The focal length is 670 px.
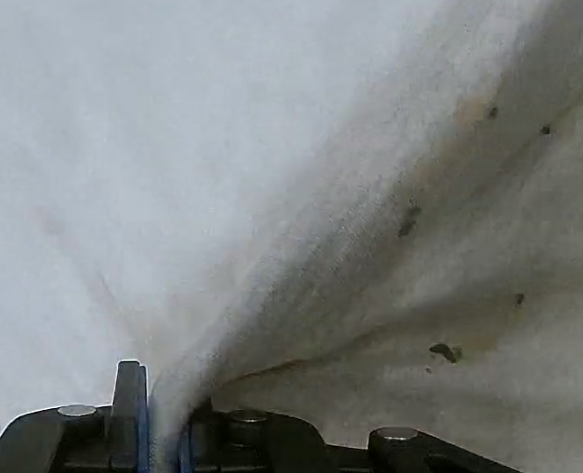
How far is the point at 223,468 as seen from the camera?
0.304 feet

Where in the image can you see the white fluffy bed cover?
(19, 92)

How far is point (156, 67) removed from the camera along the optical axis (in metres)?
0.404

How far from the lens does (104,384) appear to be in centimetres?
30.4

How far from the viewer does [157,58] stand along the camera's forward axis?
1.336 ft

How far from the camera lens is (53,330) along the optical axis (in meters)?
0.326
